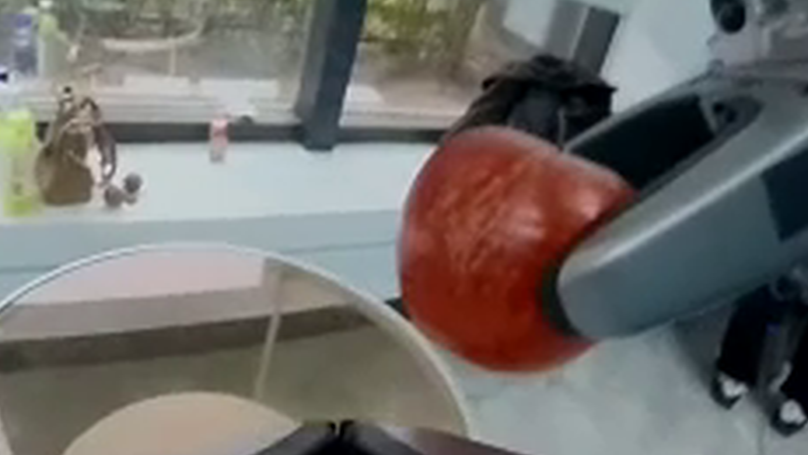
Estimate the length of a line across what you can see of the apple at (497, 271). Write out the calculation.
Actual span ≈ 7.1 cm
Edges: (472, 361), (534, 142)
Span in pixels = √((534 − 472)² + (361 − 142)²) = 228 px
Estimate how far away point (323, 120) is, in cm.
132.3
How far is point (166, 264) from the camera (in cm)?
76.9
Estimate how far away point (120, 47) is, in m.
1.154
